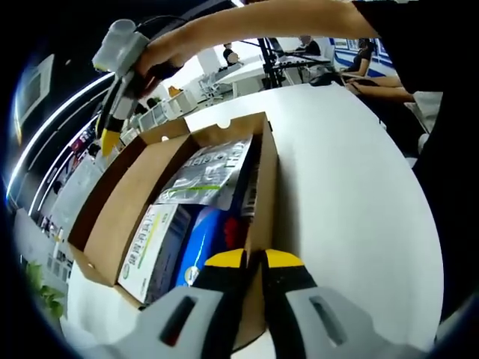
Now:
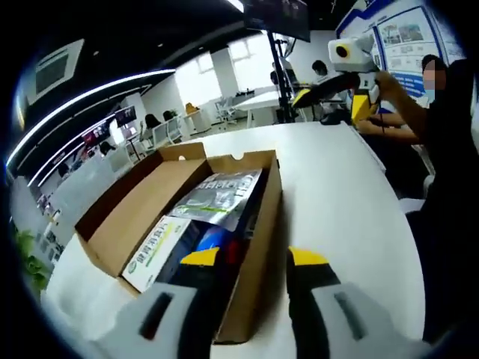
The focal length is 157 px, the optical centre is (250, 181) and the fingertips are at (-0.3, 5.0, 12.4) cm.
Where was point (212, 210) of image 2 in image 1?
[201, 189]
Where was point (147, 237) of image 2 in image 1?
[136, 233]
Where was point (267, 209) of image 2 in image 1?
[263, 178]
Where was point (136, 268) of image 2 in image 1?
[129, 271]
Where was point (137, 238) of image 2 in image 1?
[126, 236]
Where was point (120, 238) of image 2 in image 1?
[112, 241]
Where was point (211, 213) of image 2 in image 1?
[200, 192]
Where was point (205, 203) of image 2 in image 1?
[193, 181]
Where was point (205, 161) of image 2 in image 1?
[189, 136]
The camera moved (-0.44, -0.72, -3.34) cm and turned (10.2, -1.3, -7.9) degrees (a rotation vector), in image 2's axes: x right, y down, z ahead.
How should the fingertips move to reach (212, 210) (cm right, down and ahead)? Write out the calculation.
In image 1: (201, 189)
Lens distortion: small
Corrected for the turn = (201, 189) rotated by (-10.2, 1.3, 7.9) degrees = (201, 211)
Disparity in x = 201 − 212 = -11 px
Pixels from centre = 201 − 250 = -49 px
Depth = (focal length × move right − pixels from centre × move ahead) ÷ disparity = (157 × (-0.44) − (-49) × (-3.34)) ÷ (-11) = (-69.08 − 163.66) ÷ (-11) = -232.74 ÷ (-11) = 21.2 cm
Right of the camera = (x − centre x) × depth ÷ focal length = (212 − 250) × 21.2 ÷ 157 = -5.1 cm
Down from the camera = (y − centre y) × depth ÷ focal length = (210 − 181) × 21.2 ÷ 157 = 3.9 cm
Offset = (right, down, depth) − fingertips = (-5.1, 3.9, 21.2) − (-0.3, 5.0, 12.4) = (-4.8, -1.1, 8.8) cm
Would the fingertips close on that exact spot? no
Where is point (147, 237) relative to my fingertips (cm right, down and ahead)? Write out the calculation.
In image 1: (136, 233)
Lens distortion: too large to triangulate
Depth ≈ 17.4 cm
Right of the camera ≈ -14.3 cm
Down from the camera ≈ 7.8 cm
Offset = (right, down, depth) − fingertips = (-14.3, 7.8, 17.4) − (-0.3, 5.0, 12.4) = (-14.0, 2.8, 5.0) cm
Would the fingertips close on that exact spot? no
